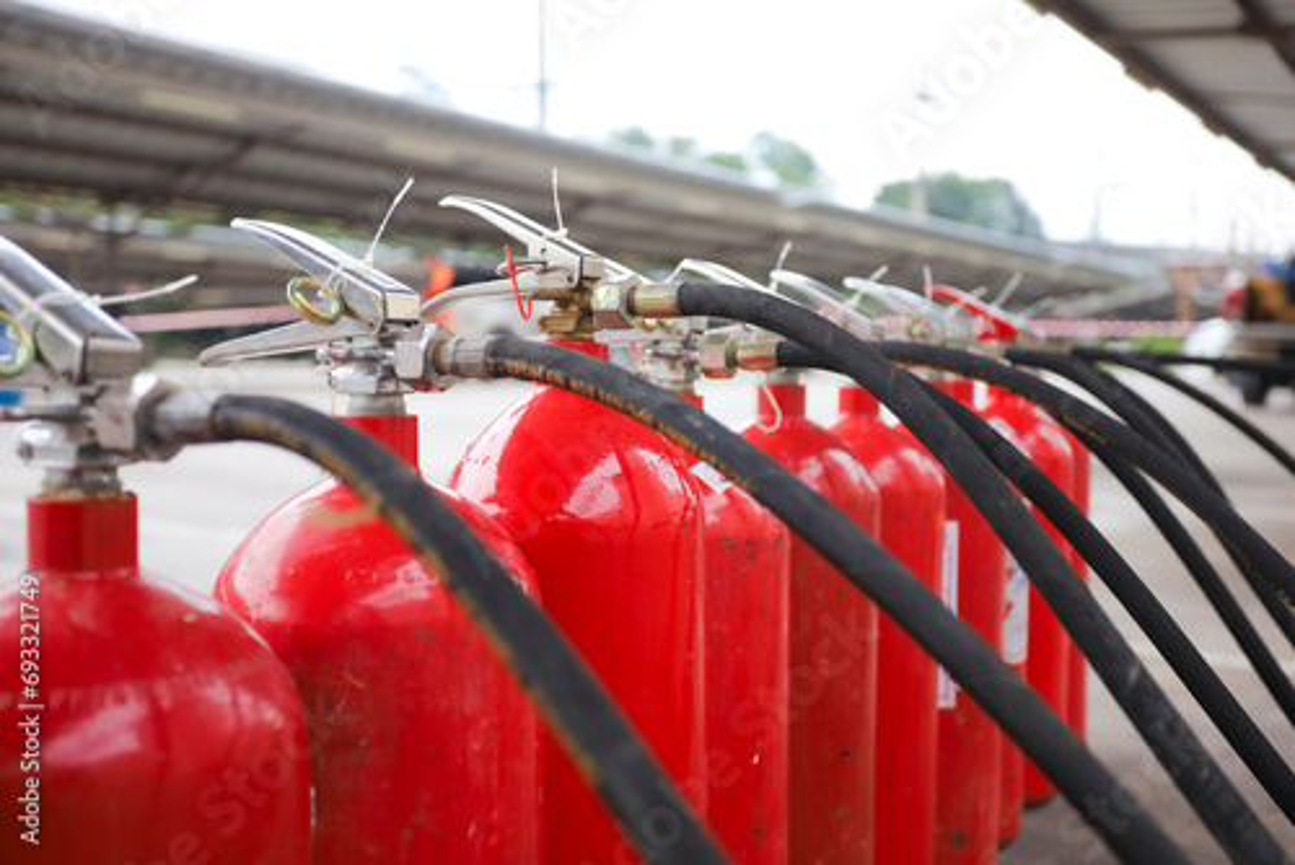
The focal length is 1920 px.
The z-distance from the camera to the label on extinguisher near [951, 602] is 172.2 cm.
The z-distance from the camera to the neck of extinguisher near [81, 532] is 102.1 cm.
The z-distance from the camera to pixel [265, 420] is 97.7 cm.
